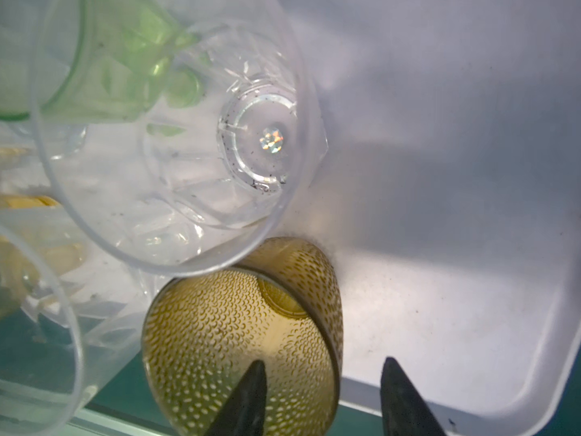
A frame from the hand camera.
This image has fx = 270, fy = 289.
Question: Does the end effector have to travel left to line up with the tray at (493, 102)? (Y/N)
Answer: N

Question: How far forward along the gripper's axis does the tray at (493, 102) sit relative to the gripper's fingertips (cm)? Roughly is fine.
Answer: The tray at (493, 102): 8cm.

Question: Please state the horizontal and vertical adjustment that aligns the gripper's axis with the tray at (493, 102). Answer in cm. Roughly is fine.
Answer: The gripper should go 9cm to the right and 8cm up.

